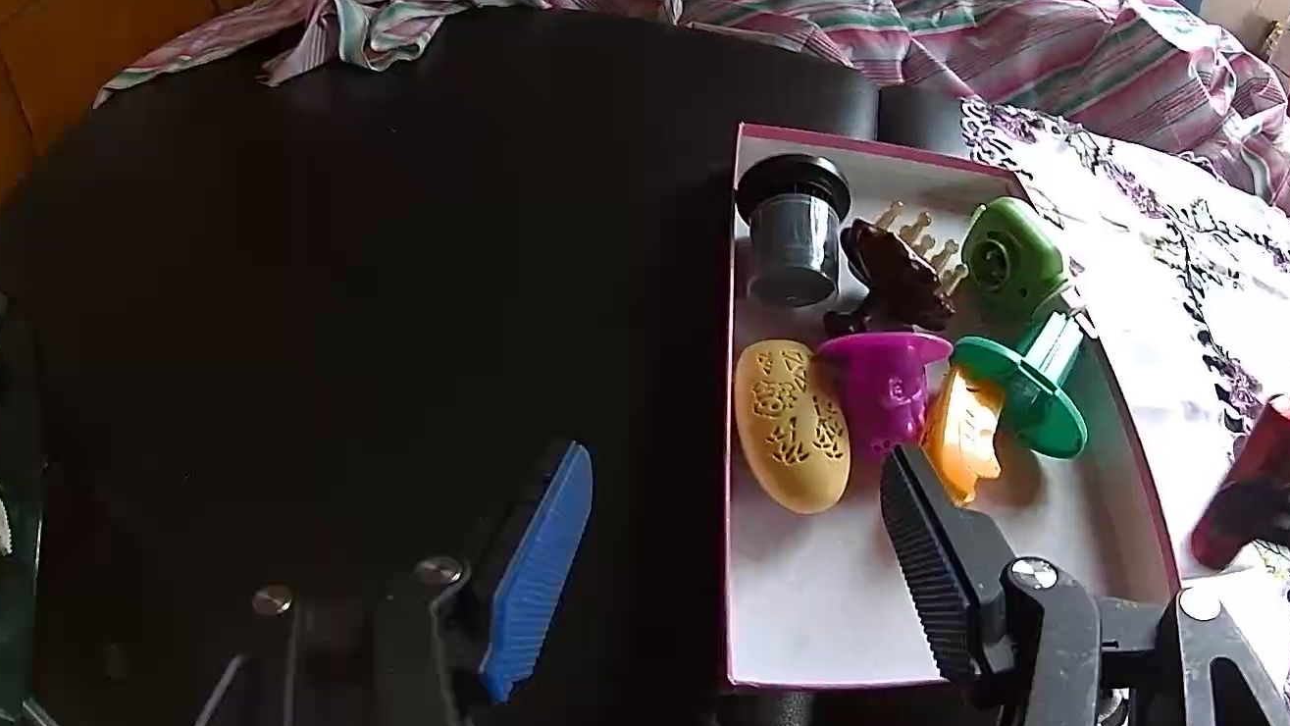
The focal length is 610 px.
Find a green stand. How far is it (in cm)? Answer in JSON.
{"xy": [1024, 392], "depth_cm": 23.9}
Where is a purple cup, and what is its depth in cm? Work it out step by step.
Position in the image: (882, 392)
Edge pixels: (877, 331), (918, 440)
Span in the image = sqrt((918 - 877)^2 + (440 - 331)^2) = 116 px
Real span: about 4.7 cm
Depth = focal length * real span / span in the image = 610 * 4.7 / 116 = 24.7 cm
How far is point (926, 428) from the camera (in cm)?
23.1
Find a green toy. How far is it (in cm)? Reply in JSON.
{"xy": [1014, 255], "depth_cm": 28.7}
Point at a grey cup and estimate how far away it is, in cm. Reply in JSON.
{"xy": [794, 235], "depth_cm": 27.1}
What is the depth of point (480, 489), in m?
0.22
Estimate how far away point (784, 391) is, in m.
0.23
